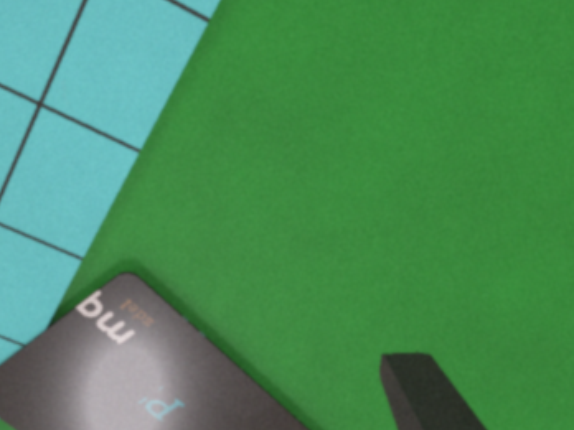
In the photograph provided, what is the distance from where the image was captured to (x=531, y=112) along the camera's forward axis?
0.439 feet

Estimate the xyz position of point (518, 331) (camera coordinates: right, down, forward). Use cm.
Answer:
(5.2, 2.7, 16.1)

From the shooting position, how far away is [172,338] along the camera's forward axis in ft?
0.484

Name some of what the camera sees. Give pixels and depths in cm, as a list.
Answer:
- card [160,419]: 15.9 cm

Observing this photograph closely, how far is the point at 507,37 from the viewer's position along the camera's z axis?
0.413 feet

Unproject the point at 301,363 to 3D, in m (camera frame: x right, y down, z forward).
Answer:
(0.003, 0.035, 0.158)

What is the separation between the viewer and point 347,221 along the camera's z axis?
0.462 ft

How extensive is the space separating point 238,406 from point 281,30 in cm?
8.9

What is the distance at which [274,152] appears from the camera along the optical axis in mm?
131

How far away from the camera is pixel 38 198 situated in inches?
5.02

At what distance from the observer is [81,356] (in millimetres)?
147

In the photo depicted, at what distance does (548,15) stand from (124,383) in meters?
0.115

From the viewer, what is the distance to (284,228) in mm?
140
